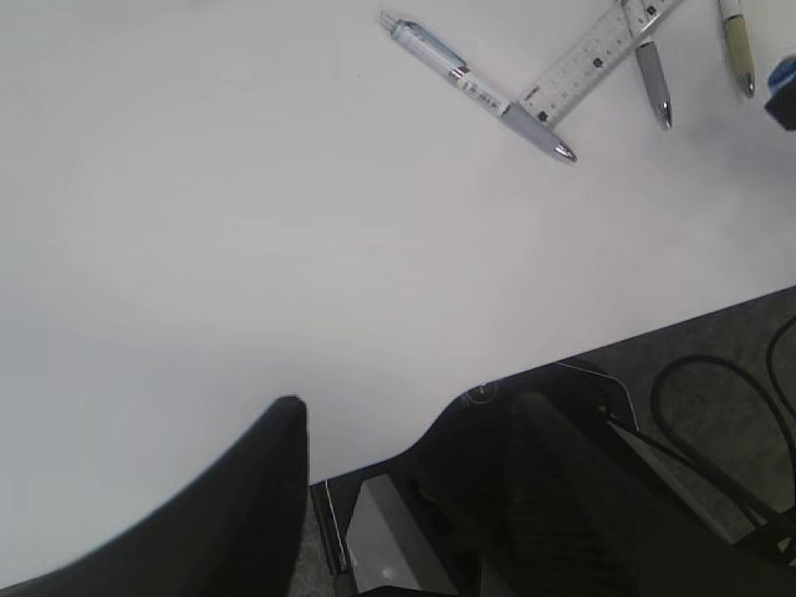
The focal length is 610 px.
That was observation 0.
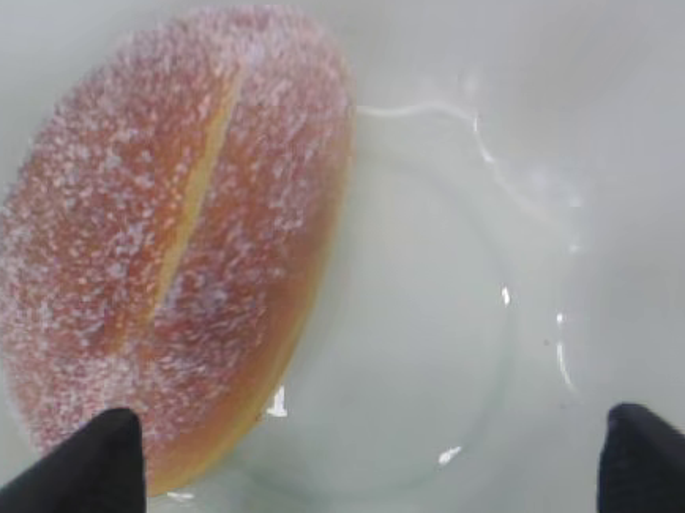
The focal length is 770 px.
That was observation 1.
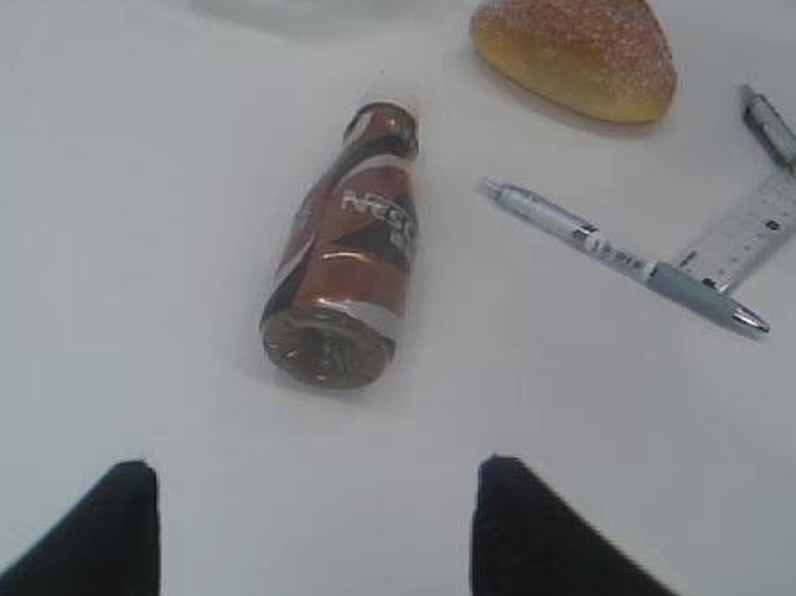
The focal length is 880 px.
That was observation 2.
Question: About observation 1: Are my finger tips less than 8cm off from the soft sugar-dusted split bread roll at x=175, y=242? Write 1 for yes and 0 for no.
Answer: 1

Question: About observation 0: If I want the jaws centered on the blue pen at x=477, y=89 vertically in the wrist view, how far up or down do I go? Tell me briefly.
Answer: About 4.6cm up.

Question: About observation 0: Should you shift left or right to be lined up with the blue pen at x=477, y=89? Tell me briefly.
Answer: Right, no doubt.

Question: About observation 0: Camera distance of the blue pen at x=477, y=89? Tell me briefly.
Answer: I'd say 37.5cm.

